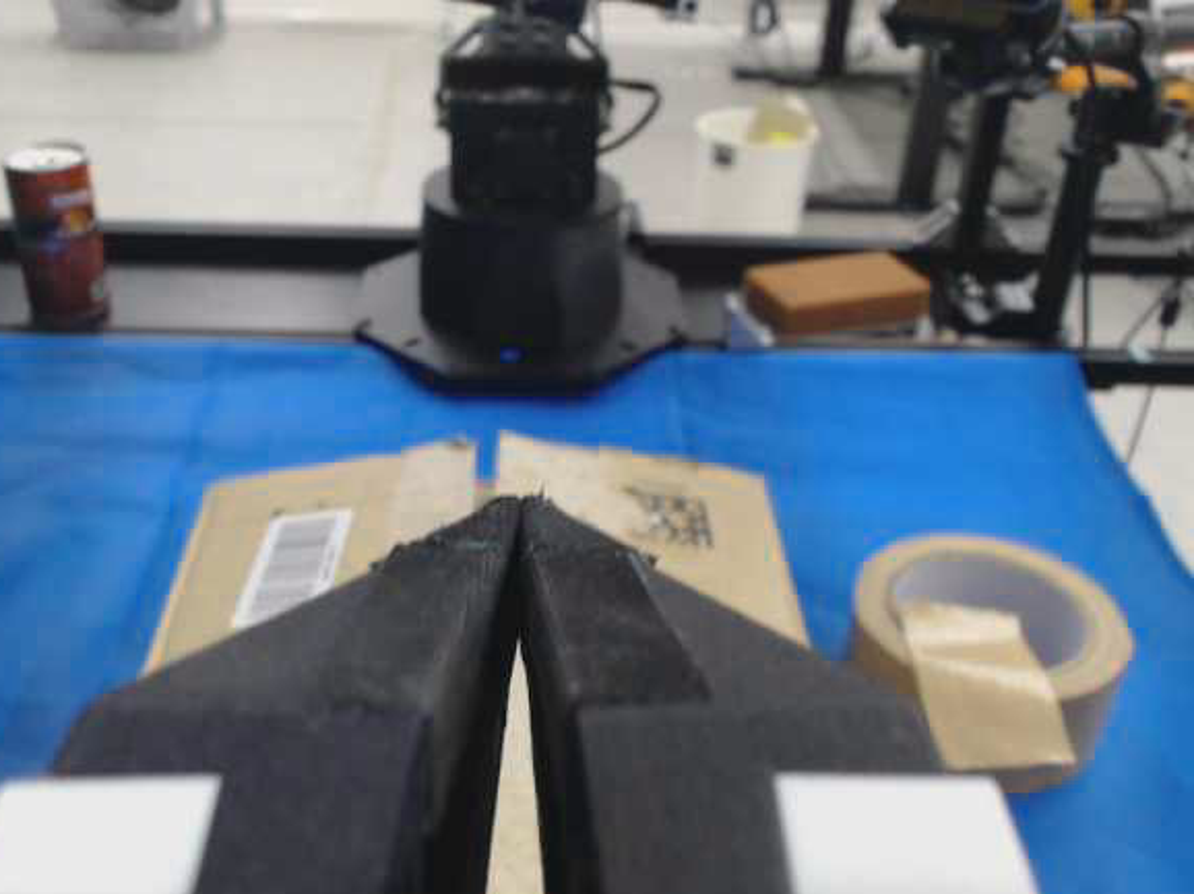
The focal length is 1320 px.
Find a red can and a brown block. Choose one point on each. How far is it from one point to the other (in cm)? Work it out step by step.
Red can: pixel (56, 230), depth ≈ 80.8 cm
Brown block: pixel (831, 290), depth ≈ 81.3 cm
Difference in the image plane ≈ 47.9 cm
Depth difference = 81.3 − 80.8 = 0.5 cm
Total distance = √(difference in the image plane² + depth difference²) = √(47.9² + 0.5²) = 47.9 cm
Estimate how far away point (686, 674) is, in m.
0.083
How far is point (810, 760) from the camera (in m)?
0.071
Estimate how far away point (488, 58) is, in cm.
71.0
